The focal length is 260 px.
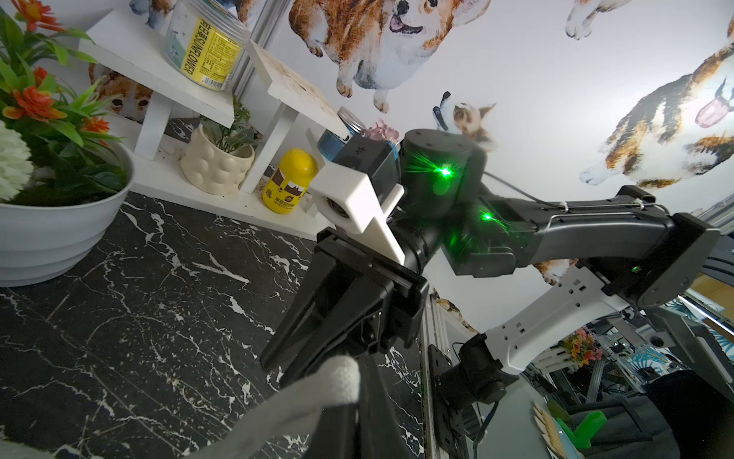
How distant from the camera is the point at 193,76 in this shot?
1.120 feet

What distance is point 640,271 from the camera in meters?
0.34

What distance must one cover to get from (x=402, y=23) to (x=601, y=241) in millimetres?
557

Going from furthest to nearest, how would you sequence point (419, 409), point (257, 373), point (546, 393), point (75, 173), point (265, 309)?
1. point (546, 393)
2. point (419, 409)
3. point (265, 309)
4. point (257, 373)
5. point (75, 173)

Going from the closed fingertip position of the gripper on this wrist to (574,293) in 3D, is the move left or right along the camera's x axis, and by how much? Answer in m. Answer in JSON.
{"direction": "right", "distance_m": 0.336}

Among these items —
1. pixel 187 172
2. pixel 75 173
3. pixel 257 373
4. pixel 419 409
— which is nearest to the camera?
pixel 75 173

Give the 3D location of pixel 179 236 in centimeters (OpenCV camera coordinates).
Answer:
(-25.9, 1.7, 36.9)

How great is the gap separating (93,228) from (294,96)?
0.26m

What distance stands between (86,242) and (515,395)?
96.7cm

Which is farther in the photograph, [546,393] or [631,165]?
[546,393]

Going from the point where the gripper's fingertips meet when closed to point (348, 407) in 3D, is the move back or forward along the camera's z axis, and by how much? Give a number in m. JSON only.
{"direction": "back", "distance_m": 0.028}

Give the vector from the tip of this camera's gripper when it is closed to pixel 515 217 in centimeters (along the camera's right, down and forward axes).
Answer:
(17.5, -5.7, 19.1)

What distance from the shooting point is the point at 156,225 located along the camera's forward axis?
1.176 ft

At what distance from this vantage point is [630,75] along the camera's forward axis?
21.28 inches

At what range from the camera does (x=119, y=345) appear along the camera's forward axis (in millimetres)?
250

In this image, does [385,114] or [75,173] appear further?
[385,114]

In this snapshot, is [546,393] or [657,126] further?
[546,393]

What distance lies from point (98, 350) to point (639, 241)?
0.60 m

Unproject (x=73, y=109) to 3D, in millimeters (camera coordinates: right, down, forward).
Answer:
(-223, -84, 199)

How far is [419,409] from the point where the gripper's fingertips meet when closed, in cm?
45.3

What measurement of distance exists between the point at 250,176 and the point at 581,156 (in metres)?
0.75

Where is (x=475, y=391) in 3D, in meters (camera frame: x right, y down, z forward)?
(0.215, 0.288, 0.471)

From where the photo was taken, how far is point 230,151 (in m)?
0.45

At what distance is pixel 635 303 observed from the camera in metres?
0.35

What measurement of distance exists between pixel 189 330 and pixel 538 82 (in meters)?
0.78

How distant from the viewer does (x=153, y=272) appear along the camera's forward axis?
0.32 meters

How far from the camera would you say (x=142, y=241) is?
33.1 cm
